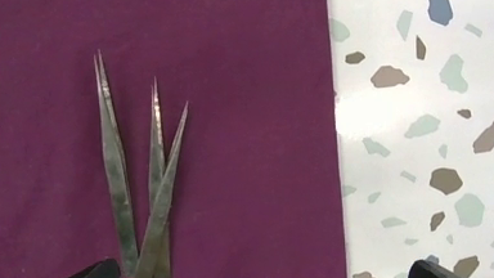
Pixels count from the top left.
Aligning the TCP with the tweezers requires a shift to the left.
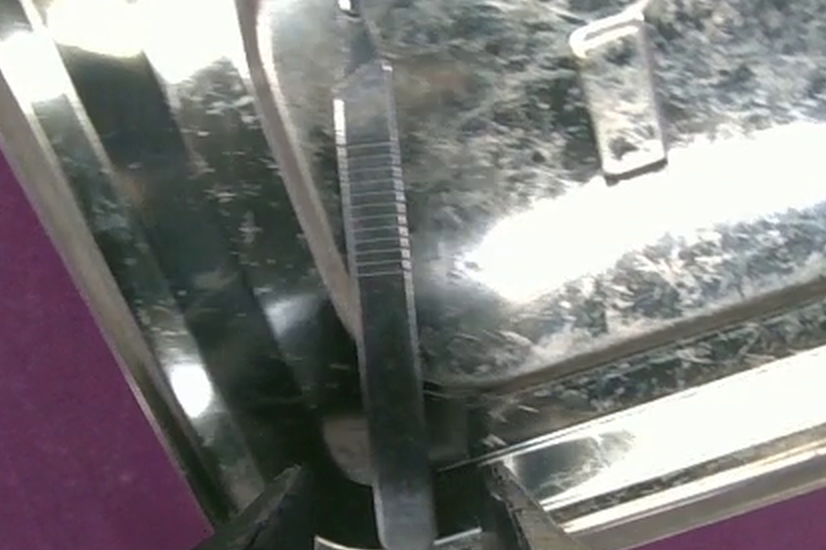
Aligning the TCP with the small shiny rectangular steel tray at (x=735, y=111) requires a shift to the right.
